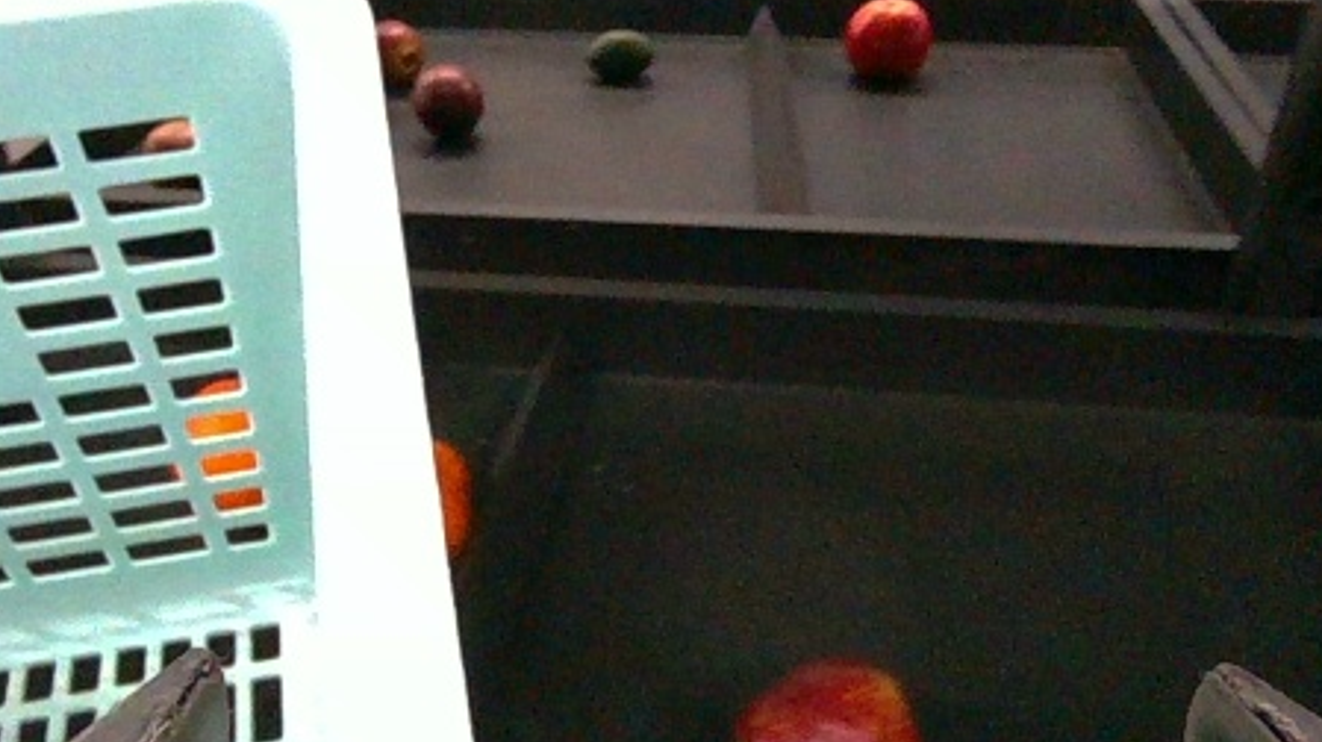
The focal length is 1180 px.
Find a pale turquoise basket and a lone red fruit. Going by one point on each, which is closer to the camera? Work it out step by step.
Pale turquoise basket: at (54, 307), depth ≈ 31.4 cm
Lone red fruit: at (893, 33), depth ≈ 121.9 cm
Compare the depths: 31.4 < 121.9
Closer: pale turquoise basket
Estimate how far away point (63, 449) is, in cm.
32.6
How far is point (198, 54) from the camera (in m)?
0.268
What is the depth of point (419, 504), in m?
0.181
